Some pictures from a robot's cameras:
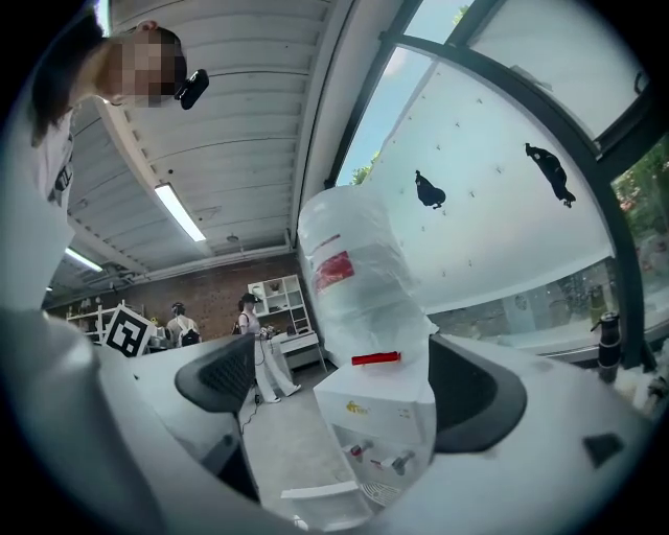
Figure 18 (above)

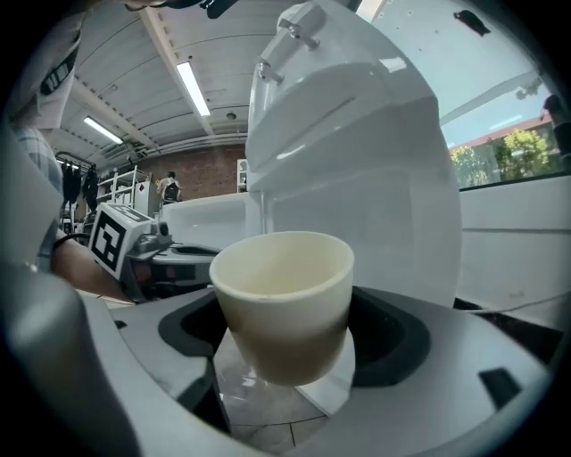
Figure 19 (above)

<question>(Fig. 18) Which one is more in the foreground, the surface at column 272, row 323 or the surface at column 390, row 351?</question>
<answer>the surface at column 390, row 351</answer>
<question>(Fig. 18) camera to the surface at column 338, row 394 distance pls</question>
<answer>approx. 10.8 inches</answer>
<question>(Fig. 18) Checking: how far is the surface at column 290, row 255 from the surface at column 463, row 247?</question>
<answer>approx. 142.8 inches</answer>
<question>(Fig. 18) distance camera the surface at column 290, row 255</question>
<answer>approx. 150.9 inches</answer>
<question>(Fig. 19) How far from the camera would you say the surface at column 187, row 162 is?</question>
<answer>approx. 124.2 inches</answer>
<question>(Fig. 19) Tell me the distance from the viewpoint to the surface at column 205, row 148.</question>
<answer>approx. 126.7 inches</answer>
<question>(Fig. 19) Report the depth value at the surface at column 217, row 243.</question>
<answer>approx. 13.3 inches</answer>
